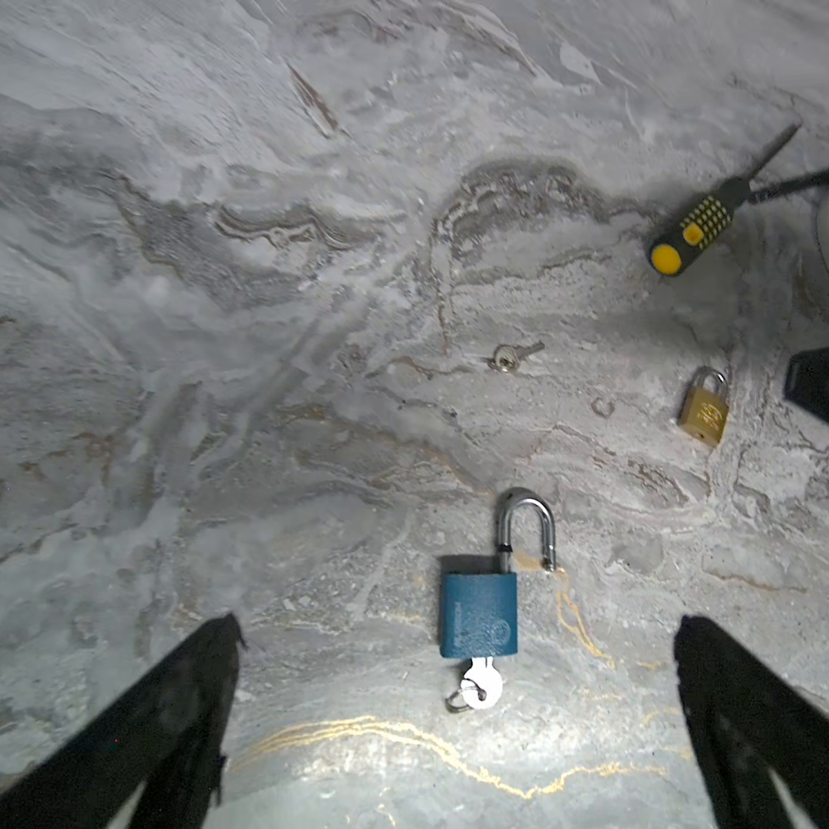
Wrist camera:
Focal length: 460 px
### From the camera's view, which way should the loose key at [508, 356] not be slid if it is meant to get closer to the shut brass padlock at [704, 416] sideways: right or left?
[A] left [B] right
A

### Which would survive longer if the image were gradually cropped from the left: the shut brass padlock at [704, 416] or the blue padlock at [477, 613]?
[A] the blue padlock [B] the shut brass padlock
B

